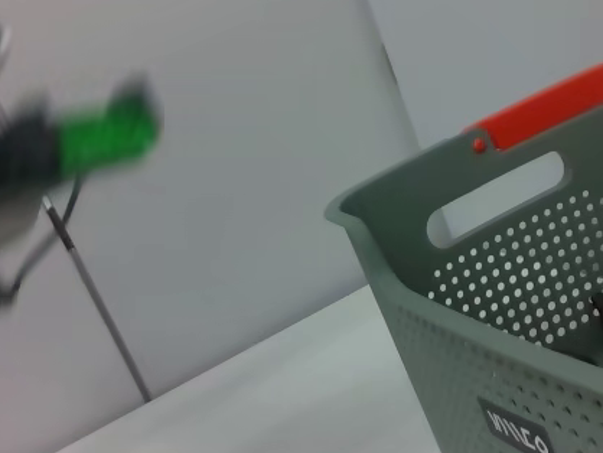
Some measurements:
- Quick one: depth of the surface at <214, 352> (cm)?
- 93.0 centimetres, roughly.
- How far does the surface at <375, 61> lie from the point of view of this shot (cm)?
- That's 93.1 centimetres.
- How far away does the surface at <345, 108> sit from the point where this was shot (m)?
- Somewhere near 0.930 metres.
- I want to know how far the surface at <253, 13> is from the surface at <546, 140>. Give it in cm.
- About 39.8 centimetres, straight-line.
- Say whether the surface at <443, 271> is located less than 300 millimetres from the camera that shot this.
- no
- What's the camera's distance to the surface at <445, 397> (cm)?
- Maybe 47.4 centimetres.
